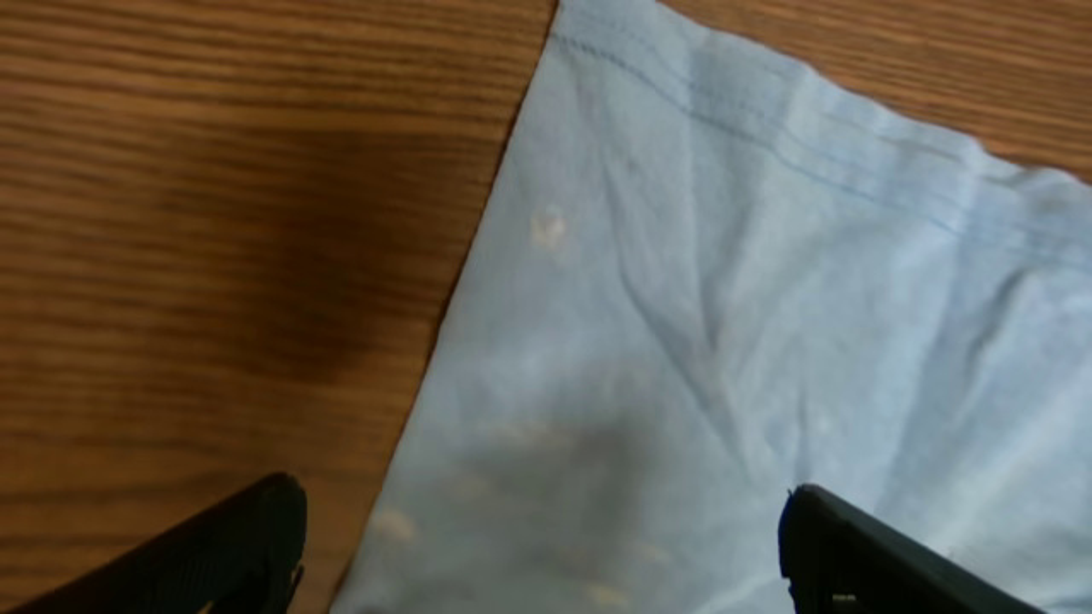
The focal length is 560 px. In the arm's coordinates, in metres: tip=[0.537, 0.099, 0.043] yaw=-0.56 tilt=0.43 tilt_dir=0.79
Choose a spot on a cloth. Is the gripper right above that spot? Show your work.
Cloth: at (772, 301)
Where the gripper would land: (524, 429)
Gap right in the picture ≈ 0.066 m
Gap up in the picture ≈ 0.034 m
Picture right, in the arm's axes = (cos(yaw), sin(yaw)) = (cos(-0.56), sin(-0.56)) = (0.847, -0.531)
Picture up, in the arm's axes = (-sin(yaw), cos(yaw)) = (0.531, 0.847)
Move = gap right × picture right + gap up × picture up = 0.066 × (0.847, -0.531) + 0.034 × (0.531, 0.847) = (0.074, -0.006) m
New position = tip + move = (0.537, 0.099) + (0.074, -0.006) = (0.611, 0.093) m
Length of the move = √(0.074² + (-0.006)²) = 0.074 m
Lined up (within 0.02 m)? 0.074 ≥ 0.02, so no
